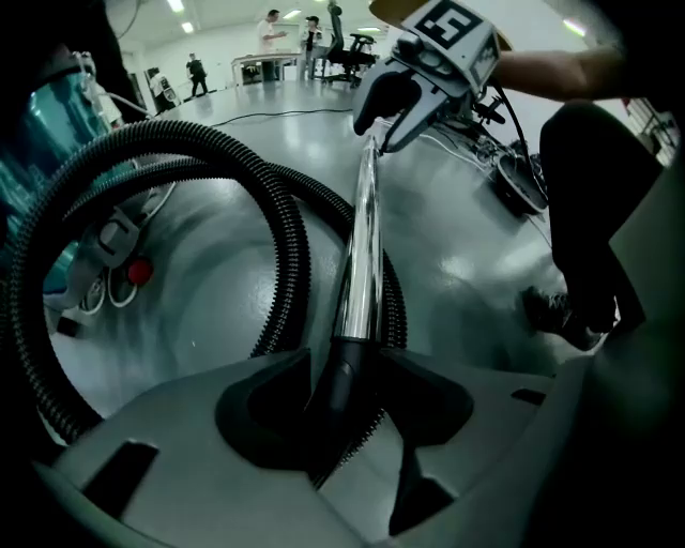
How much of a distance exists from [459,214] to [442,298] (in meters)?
0.26

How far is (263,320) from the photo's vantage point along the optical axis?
17.2 centimetres

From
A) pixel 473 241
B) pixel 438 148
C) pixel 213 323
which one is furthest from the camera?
pixel 438 148

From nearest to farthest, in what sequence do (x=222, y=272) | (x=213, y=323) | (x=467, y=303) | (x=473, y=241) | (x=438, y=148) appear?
(x=213, y=323) → (x=222, y=272) → (x=467, y=303) → (x=473, y=241) → (x=438, y=148)

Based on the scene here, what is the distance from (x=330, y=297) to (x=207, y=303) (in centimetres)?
15.9

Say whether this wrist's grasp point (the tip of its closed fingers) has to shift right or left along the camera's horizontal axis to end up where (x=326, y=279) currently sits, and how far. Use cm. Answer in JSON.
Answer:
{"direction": "left", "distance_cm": 2.8}

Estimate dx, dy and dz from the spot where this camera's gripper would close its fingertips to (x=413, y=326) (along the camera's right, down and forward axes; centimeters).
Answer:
(8.6, 2.2, 8.7)

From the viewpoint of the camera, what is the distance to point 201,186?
260mm

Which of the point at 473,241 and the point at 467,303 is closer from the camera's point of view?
the point at 467,303

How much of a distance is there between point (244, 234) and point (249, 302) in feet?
0.35

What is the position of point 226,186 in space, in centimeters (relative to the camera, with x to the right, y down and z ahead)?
(-23.6, -16.9, 26.6)

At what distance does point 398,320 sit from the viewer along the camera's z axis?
0.18 metres

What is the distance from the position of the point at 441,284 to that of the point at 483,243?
207 millimetres

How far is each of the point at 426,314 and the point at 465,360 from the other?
9.4 centimetres

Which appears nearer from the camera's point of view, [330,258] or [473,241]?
[330,258]

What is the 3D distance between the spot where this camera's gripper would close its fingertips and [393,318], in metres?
0.08

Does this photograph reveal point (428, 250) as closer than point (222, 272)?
No

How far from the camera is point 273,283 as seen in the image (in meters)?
0.19

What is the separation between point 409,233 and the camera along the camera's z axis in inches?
10.74

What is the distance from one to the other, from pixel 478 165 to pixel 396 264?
0.96m

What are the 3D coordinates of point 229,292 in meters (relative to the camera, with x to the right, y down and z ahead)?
(-0.142, 0.029, 0.179)

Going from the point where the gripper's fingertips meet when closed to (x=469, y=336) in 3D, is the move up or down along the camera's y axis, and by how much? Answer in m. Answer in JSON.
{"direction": "down", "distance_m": 0.049}

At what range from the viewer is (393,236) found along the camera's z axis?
0.26 m

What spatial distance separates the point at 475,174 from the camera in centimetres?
54.3

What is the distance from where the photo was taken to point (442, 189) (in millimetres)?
382

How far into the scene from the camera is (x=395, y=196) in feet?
1.05

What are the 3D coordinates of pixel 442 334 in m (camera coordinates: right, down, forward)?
(0.141, 0.091, 0.197)
